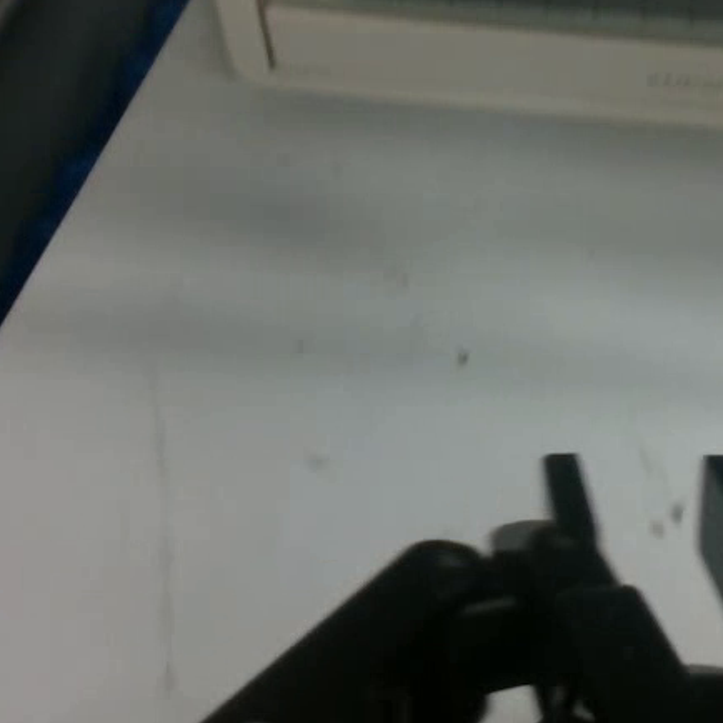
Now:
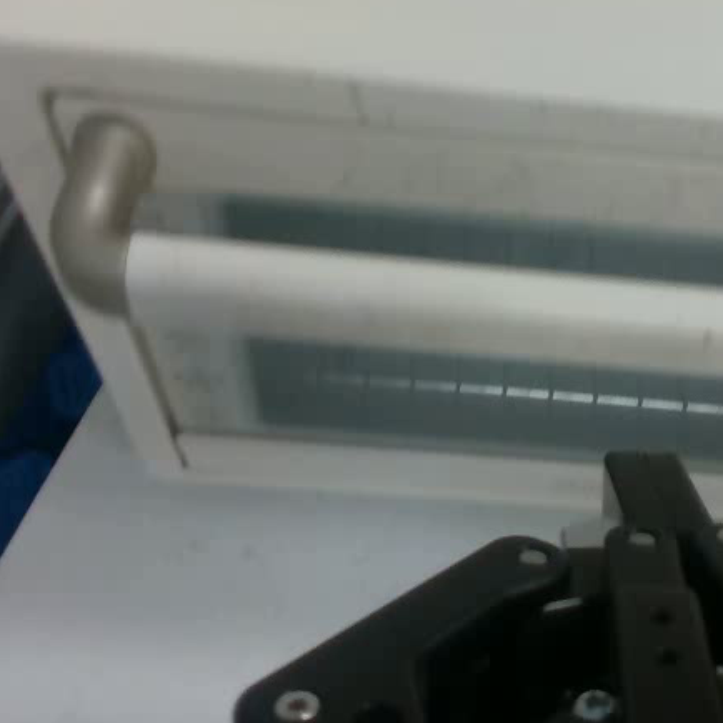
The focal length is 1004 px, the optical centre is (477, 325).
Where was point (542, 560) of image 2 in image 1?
on the gripper
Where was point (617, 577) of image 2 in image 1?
on the gripper
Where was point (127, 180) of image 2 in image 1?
out of view
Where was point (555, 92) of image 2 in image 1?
out of view
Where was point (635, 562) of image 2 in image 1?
on the gripper
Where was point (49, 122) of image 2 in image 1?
out of view
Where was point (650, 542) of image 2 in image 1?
on the gripper
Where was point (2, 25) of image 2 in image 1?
out of view
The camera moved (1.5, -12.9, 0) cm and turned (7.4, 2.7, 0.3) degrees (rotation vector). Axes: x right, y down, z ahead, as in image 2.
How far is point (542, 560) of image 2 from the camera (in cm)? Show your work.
In image 1: it moves with the camera, so can't triangulate
Estimated depth ≈ 13.2 cm
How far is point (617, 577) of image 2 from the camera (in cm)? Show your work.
In image 1: it moves with the camera, so can't triangulate
Estimated depth ≈ 12.4 cm
